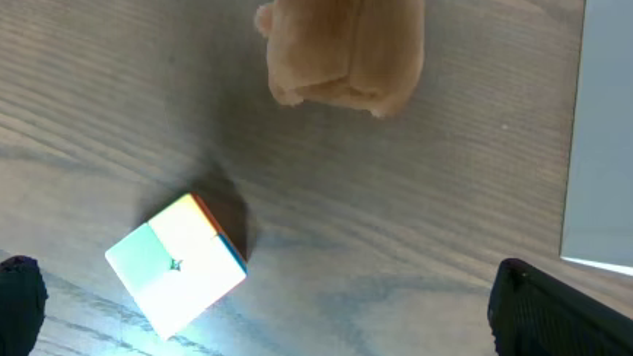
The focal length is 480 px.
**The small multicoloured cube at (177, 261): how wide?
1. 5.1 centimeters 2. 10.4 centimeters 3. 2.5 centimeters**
1.

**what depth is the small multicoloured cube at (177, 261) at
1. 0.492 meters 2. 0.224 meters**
2.

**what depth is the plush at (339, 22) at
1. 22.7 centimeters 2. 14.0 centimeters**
1.

